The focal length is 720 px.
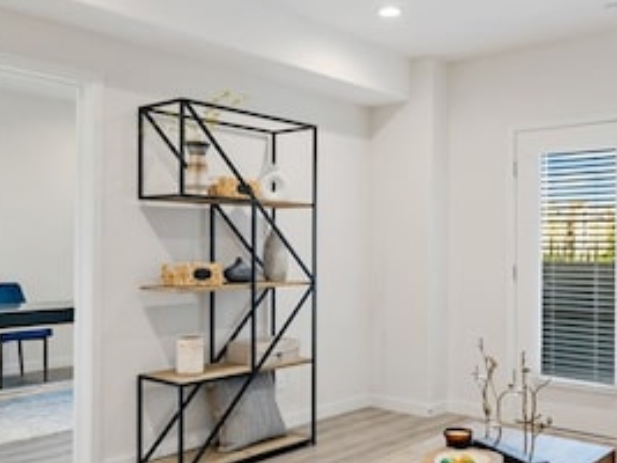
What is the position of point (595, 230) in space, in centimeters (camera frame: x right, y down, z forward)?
(196, -1, 471)

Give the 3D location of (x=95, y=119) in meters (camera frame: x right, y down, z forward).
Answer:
(-1.13, -0.60, 4.01)

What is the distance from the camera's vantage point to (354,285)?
560 centimetres

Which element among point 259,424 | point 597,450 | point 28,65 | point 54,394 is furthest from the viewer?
point 54,394

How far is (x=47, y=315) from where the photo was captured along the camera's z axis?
6322mm

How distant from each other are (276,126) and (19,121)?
134 inches

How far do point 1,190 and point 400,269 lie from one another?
403 cm

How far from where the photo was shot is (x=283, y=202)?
4.48 metres

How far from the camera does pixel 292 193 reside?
509 centimetres

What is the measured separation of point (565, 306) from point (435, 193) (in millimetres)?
1278

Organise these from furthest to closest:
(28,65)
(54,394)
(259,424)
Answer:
(54,394) → (259,424) → (28,65)

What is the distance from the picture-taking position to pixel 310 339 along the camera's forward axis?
5173 mm

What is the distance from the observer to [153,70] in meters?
4.28

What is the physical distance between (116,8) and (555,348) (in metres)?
3.53

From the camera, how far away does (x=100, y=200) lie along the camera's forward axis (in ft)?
13.2

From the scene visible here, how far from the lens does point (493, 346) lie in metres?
5.20

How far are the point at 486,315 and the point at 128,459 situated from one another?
270 centimetres

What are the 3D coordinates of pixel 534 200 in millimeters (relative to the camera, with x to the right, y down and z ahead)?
(1637, -222, 5022)

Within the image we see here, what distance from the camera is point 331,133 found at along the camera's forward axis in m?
5.45

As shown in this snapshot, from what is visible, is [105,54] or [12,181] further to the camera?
[12,181]

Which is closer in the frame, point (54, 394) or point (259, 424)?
point (259, 424)

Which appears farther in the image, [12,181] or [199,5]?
[12,181]

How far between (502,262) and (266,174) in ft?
6.36
